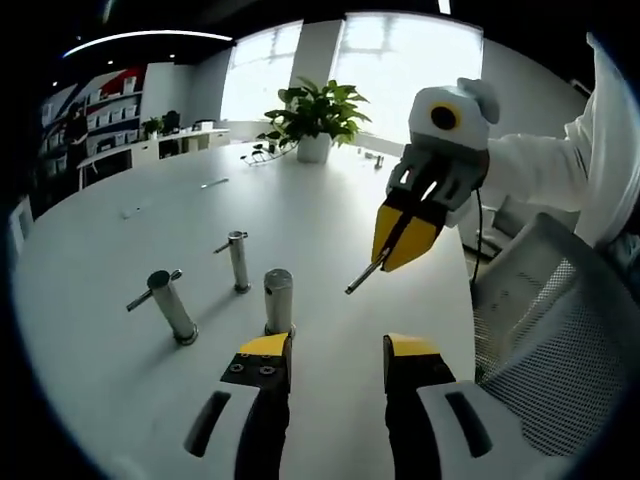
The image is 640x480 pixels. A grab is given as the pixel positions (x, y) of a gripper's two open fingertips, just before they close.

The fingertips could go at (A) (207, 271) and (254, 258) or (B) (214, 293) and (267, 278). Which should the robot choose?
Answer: A

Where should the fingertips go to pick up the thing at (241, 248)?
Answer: [[214, 262], [256, 267]]

